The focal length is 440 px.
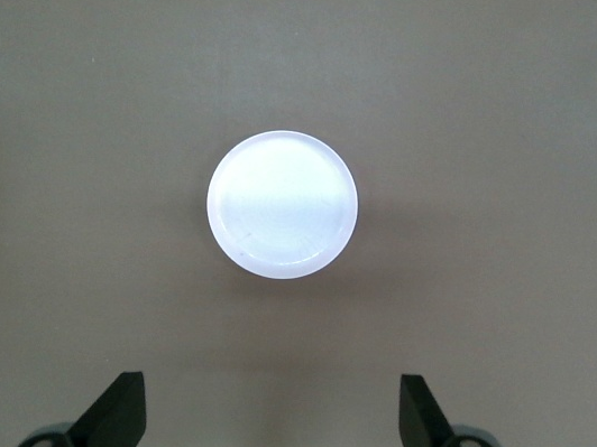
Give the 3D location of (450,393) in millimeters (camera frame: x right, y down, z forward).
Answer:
(219, 246, 617)

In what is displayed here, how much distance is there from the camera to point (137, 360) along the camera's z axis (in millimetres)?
596

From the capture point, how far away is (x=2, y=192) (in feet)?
1.782

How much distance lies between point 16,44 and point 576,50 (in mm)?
668

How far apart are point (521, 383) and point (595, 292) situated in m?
0.165

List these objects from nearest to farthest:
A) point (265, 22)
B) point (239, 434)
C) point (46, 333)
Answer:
point (265, 22) → point (46, 333) → point (239, 434)

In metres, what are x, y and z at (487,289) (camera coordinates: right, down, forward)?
(0.258, 0.091, 0.586)

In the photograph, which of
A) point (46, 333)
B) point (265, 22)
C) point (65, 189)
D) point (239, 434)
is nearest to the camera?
point (265, 22)

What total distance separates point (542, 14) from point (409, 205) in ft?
0.908

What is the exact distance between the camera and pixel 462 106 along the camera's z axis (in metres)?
0.534

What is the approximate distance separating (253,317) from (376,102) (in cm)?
32.2

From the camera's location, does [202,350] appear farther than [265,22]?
Yes

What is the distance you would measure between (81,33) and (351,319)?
0.488m

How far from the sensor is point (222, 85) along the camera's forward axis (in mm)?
522

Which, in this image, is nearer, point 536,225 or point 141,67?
point 141,67

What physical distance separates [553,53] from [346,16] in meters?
0.259

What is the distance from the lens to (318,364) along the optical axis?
1.981 feet

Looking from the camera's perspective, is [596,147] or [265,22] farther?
[596,147]

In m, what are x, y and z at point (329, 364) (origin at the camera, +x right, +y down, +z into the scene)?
(0.043, 0.198, 0.604)

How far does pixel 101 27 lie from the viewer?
0.505 m

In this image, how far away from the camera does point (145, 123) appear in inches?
20.85

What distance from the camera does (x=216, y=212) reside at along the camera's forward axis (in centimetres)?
54.5

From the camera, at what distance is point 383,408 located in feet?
2.034
